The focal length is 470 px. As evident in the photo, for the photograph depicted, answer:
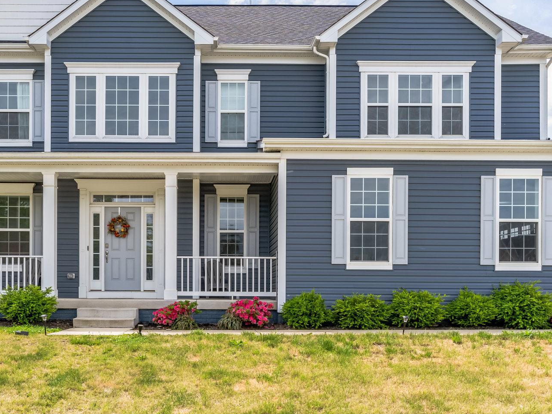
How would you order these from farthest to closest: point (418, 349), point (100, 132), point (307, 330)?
point (100, 132) → point (307, 330) → point (418, 349)

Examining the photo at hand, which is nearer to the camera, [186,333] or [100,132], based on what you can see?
[186,333]

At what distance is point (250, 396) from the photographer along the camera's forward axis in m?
5.48

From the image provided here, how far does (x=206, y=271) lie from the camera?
1042 cm

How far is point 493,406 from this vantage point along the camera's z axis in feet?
18.2

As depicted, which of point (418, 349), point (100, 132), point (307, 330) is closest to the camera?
point (418, 349)

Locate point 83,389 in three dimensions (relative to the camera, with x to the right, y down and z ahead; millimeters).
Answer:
(-2330, 2211, 5445)

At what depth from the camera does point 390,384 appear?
19.9ft

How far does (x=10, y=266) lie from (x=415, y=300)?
29.6ft

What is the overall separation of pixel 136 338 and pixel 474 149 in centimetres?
767

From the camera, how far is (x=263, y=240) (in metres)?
11.9

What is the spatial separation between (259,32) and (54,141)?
6.04 m

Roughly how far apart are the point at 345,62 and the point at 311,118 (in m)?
1.51

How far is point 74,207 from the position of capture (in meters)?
11.2

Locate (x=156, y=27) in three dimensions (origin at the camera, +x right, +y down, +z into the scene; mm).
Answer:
(-2881, -4308, 11140)

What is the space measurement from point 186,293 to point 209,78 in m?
5.34

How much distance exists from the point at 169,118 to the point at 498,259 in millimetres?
7801

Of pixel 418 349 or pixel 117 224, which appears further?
pixel 117 224

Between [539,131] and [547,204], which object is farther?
[539,131]

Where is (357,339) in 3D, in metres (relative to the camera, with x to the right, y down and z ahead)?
(1.32, 2.20, 8.07)

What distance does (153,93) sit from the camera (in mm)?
11126

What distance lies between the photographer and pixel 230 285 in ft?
33.2

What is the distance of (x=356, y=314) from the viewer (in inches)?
372
